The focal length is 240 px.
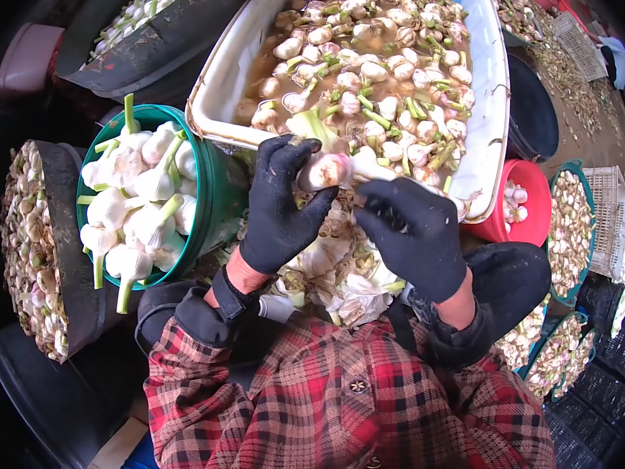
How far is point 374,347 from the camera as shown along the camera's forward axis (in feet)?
0.80

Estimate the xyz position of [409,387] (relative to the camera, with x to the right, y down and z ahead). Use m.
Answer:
(0.095, 0.149, 0.185)

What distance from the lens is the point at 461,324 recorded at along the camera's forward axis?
0.20 meters

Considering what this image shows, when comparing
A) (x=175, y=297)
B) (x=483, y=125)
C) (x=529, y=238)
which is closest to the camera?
(x=175, y=297)

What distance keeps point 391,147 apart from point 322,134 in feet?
0.66

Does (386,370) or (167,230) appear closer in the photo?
(386,370)

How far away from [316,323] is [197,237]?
0.25 meters

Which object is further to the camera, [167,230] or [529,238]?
[529,238]

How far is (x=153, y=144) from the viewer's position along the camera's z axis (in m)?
0.25

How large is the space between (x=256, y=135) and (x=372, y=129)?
8.07 inches

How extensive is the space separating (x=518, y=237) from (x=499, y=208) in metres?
0.24

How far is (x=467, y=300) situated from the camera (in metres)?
0.20

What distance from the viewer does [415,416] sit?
15.6cm

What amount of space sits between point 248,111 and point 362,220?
31.2cm

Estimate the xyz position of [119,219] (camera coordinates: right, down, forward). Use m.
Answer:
(-0.280, -0.025, 0.266)

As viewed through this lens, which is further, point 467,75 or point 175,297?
point 467,75

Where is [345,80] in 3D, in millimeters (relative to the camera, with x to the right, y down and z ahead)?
(59, -284, 373)

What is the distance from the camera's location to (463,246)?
67.5 centimetres

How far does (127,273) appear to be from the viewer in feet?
0.87

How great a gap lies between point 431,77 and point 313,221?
0.42 meters

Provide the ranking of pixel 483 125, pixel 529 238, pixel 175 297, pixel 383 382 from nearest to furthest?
pixel 383 382, pixel 175 297, pixel 483 125, pixel 529 238

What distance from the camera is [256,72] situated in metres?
0.38

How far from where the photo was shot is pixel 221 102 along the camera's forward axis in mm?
334
